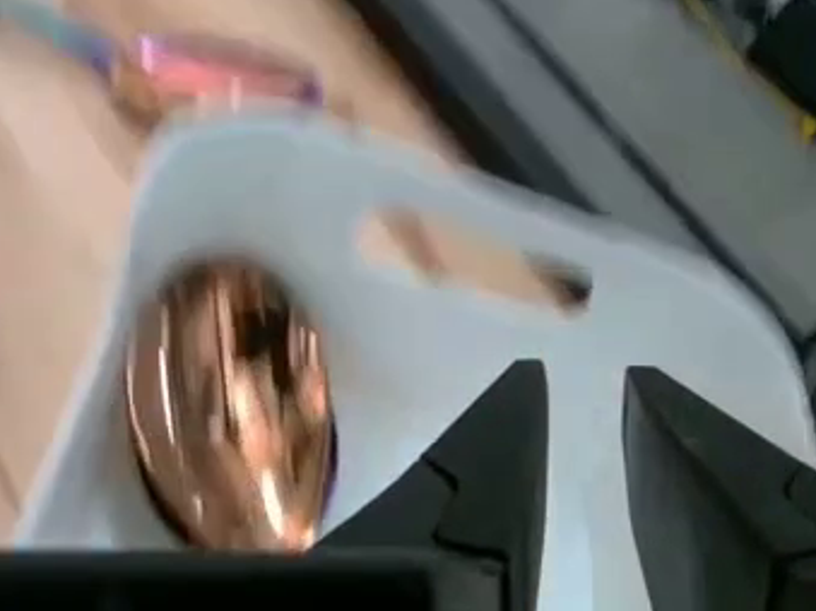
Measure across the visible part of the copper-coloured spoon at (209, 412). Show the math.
Physical size ≈ 4.1 cm
Opposite edges: (130, 422), (329, 397)
Apparent size = √((329 - 130)² + (422 - 397)²) = 201 px
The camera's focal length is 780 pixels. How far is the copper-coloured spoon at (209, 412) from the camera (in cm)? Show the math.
Distance = focal length × physical size / apparent size = 780 × 4.1 / 201 = 15.9 cm
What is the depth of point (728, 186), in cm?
212.5
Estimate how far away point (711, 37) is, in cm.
265.8
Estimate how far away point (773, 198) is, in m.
2.21
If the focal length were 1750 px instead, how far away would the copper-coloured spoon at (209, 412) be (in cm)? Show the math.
Distance = focal length × physical size / apparent size = 1750 × 4.1 / 201 = 35.7 cm
